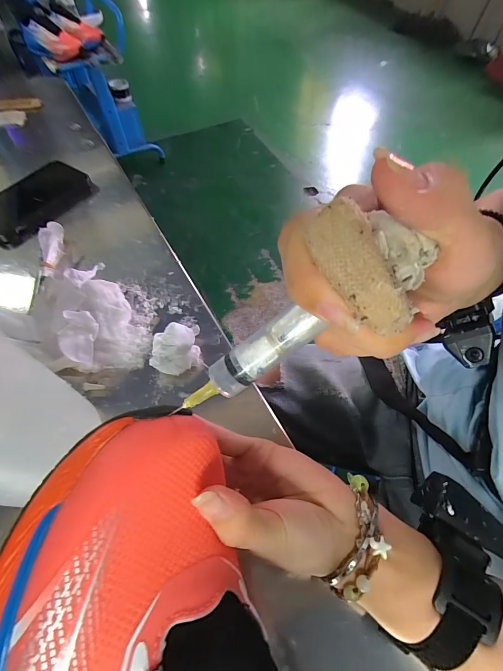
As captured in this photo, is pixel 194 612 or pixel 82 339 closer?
pixel 194 612

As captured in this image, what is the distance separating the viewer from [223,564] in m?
0.146

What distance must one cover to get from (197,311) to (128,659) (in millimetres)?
286

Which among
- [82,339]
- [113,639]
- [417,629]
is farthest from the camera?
[82,339]

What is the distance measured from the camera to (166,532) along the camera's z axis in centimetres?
13.4

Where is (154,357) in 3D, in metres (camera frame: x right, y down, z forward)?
(-0.088, 0.020, 0.303)

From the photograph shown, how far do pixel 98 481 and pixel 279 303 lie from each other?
1150mm

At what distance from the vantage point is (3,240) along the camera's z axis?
416mm

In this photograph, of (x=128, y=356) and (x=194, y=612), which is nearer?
(x=194, y=612)

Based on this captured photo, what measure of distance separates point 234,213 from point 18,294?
0.920 metres

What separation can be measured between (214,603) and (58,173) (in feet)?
1.755

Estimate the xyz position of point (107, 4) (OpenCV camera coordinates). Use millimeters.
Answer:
(-537, -1235, 1308)

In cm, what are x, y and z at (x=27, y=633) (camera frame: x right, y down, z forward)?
(-7.7, 10.3, 11.3)

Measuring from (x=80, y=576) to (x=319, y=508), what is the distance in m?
0.128

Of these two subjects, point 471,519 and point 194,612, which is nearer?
point 194,612

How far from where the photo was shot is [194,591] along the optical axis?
0.131 metres

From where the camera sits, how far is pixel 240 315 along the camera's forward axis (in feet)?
4.102

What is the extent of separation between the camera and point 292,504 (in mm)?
187

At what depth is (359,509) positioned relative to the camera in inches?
7.96

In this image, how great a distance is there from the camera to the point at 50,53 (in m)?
1.259

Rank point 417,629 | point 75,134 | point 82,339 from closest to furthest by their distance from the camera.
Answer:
point 417,629
point 82,339
point 75,134

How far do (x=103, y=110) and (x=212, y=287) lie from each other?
0.887 m

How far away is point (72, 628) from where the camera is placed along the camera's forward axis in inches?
4.46
